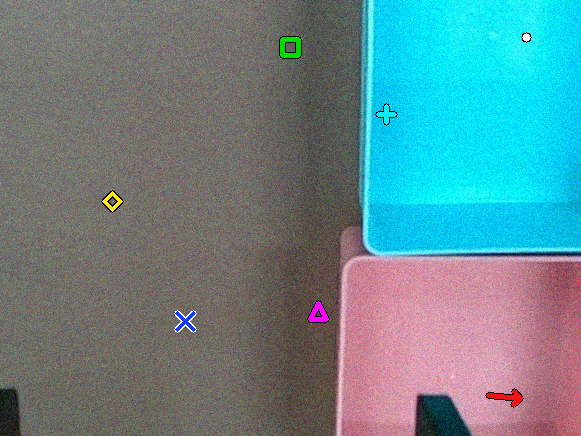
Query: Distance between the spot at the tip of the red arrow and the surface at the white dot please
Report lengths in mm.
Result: Roughly 353 mm.
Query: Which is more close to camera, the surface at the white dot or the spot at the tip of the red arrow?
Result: The surface at the white dot.
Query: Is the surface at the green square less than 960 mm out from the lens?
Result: Yep.
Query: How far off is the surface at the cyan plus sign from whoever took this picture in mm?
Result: Roughly 599 mm.
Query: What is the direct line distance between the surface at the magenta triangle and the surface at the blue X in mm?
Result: Roughly 127 mm.
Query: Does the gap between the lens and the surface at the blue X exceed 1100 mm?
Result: Nope.
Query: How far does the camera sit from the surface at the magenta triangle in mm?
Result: Roughly 656 mm.
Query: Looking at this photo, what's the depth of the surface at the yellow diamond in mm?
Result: Roughly 616 mm.
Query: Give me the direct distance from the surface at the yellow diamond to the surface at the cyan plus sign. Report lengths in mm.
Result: Roughly 261 mm.
